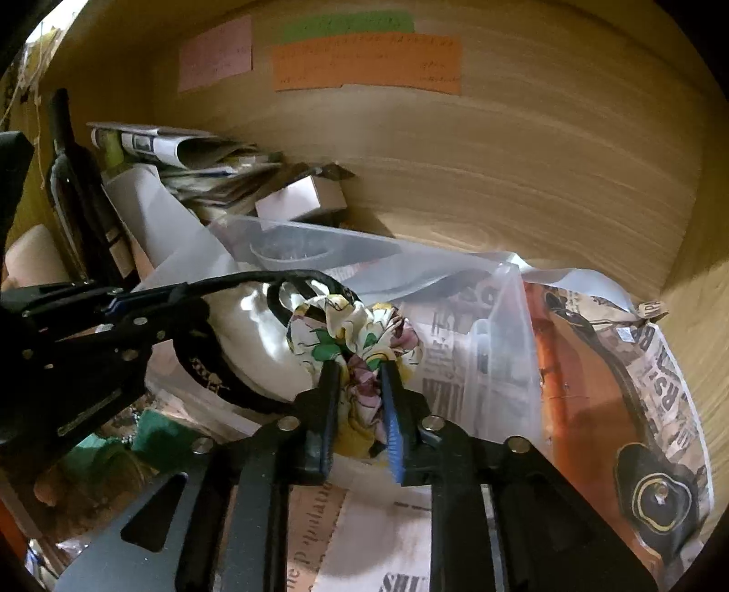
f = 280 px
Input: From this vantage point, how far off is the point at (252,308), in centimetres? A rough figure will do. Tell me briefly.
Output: Looking through the camera, the point at (252,308) is about 17 centimetres away.
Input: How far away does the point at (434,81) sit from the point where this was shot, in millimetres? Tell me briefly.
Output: The camera is separated from the point at (434,81) by 198 millimetres.
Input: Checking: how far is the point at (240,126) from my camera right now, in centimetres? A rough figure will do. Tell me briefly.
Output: Relative to the camera, the point at (240,126) sits at a depth of 29 centimetres.
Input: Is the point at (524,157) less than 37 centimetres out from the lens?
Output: Yes
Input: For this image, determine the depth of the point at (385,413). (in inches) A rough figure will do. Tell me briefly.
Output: The point at (385,413) has a depth from the camera of 4 inches.
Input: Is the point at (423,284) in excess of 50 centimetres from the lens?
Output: No
